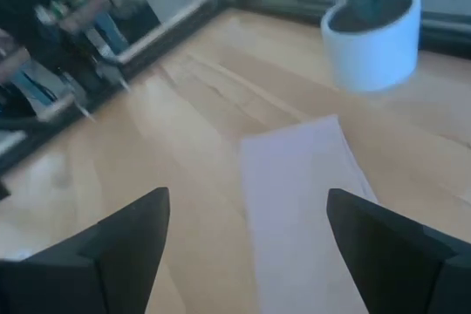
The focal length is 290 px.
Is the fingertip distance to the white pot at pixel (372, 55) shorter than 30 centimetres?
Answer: Yes
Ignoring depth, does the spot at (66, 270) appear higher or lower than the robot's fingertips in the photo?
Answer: Lower
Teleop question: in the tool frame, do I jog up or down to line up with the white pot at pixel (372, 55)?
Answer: Up
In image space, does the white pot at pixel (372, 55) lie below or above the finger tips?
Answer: Above
